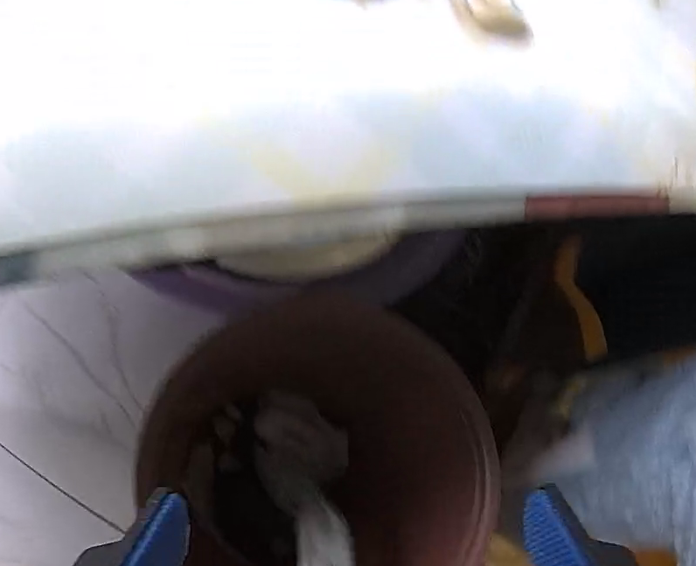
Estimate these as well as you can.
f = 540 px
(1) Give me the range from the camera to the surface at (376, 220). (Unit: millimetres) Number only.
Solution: 167
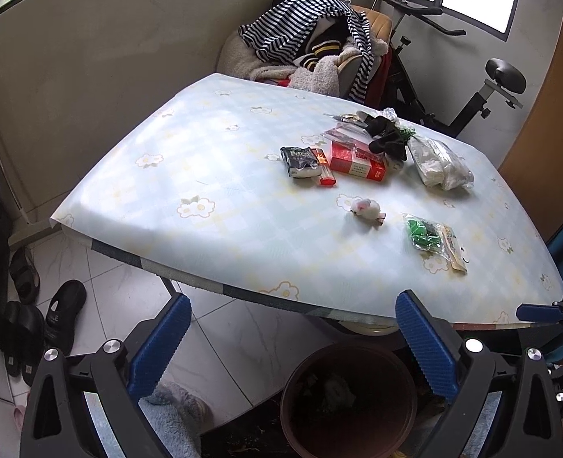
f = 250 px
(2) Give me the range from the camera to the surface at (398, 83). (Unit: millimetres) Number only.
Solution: 1007
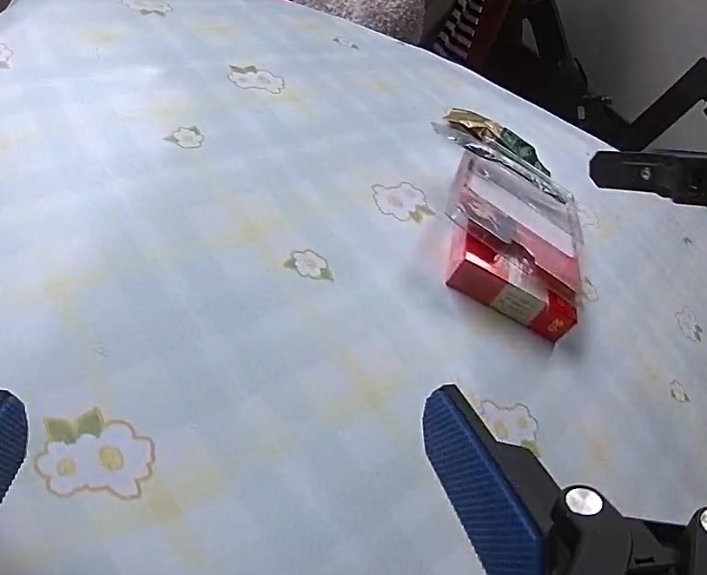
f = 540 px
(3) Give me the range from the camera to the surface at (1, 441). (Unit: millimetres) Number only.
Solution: 86
